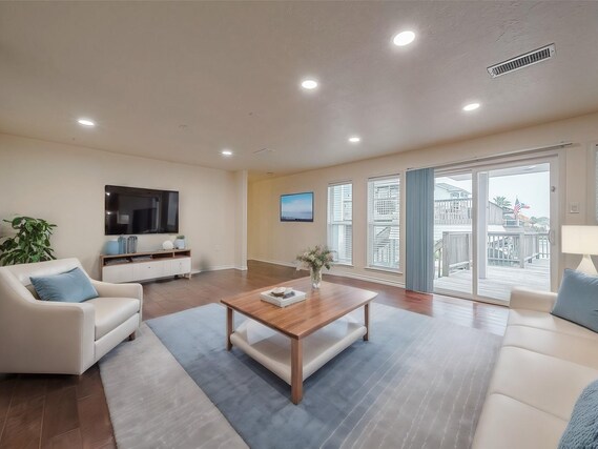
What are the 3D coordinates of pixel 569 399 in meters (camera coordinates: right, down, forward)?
(1.20, 0.78, 1.09)

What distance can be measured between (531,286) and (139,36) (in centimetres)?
570

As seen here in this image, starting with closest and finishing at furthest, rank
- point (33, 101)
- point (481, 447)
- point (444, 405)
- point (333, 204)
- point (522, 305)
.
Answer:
point (481, 447)
point (444, 405)
point (522, 305)
point (33, 101)
point (333, 204)

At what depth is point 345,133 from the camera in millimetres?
3585

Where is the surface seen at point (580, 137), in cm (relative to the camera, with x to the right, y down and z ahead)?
(335, -104, 291)

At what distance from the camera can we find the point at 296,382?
63.9 inches

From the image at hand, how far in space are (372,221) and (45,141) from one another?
19.3ft

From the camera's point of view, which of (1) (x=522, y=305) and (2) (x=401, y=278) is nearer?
(1) (x=522, y=305)

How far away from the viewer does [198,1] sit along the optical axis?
4.81ft

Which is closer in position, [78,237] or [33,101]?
[33,101]

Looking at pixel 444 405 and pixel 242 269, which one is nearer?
pixel 444 405

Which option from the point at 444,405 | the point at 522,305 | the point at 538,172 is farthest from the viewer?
the point at 538,172

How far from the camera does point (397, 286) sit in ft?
14.9

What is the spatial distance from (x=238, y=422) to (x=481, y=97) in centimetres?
349

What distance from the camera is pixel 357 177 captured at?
5.18 meters

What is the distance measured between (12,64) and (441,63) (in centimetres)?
353

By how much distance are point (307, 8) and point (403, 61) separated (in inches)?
35.8

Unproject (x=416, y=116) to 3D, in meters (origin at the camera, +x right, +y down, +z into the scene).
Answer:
(1.42, -1.30, 2.97)

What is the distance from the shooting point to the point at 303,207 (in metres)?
6.29

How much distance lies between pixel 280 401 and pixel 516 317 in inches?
79.9

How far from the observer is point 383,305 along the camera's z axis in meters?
3.49

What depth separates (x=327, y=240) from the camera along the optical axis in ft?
19.0

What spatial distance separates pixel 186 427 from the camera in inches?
57.0
